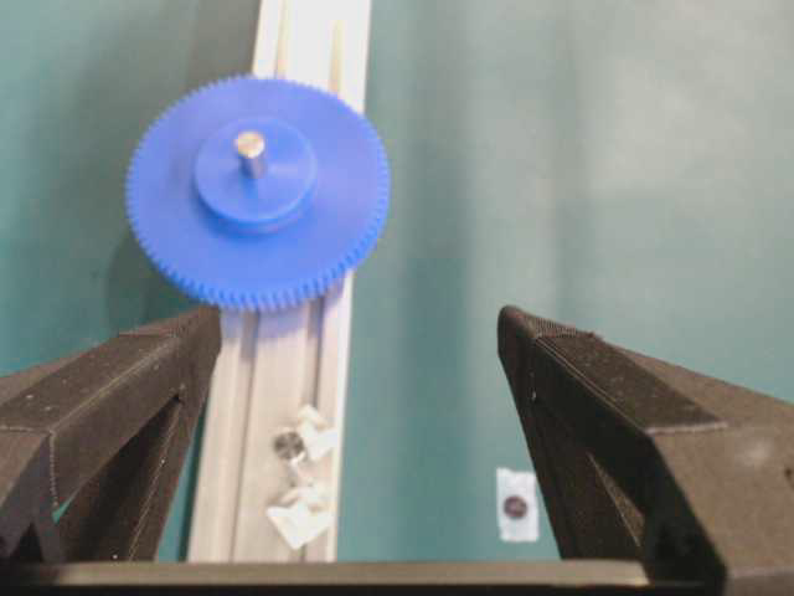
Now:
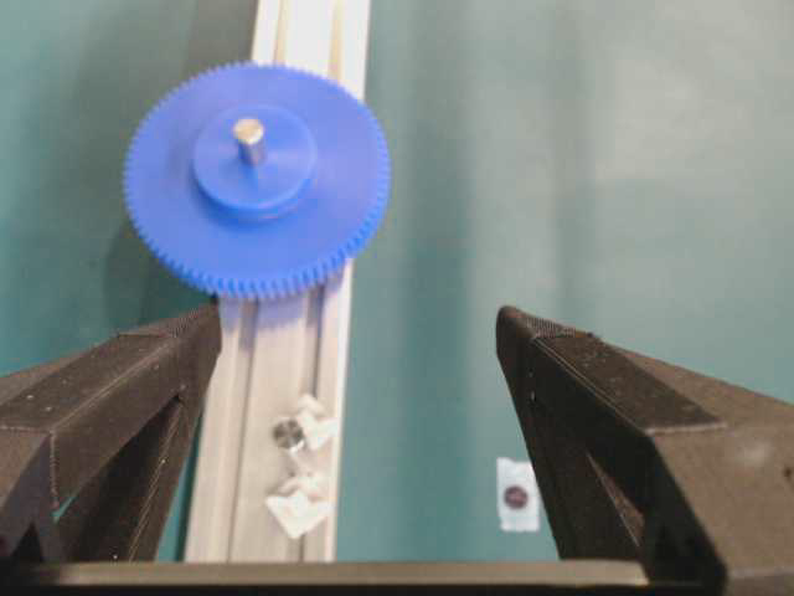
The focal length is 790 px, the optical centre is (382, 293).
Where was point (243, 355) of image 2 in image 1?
[245, 365]
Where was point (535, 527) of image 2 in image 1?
[535, 537]
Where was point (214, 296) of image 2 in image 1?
[215, 307]
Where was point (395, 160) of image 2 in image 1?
[394, 171]
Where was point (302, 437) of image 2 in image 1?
[302, 448]
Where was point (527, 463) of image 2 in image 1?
[528, 470]
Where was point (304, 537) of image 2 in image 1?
[305, 547]
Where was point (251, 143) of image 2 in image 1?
[252, 156]
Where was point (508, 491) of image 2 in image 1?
[507, 501]
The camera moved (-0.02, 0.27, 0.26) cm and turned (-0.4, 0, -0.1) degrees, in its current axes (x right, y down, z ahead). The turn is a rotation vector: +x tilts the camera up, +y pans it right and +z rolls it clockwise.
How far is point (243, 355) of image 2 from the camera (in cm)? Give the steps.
Same point in image 1: (245, 365)
Lens distortion: small
With the camera's turn undone = (245, 365) rotated by (0.4, 0, 0.1) degrees = (245, 359)
Parallax in y = 359 - 355 = 4 px, too small to triangulate
Estimated depth ≈ 37.2 cm
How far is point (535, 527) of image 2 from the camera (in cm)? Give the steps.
Same point in image 1: (535, 537)
Lens distortion: small
With the camera's turn undone = (535, 537) rotated by (0.4, 0, 0.1) degrees = (534, 531)
Parallax in y = 531 - 527 = 4 px, too small to triangulate
Estimated depth ≈ 36.4 cm
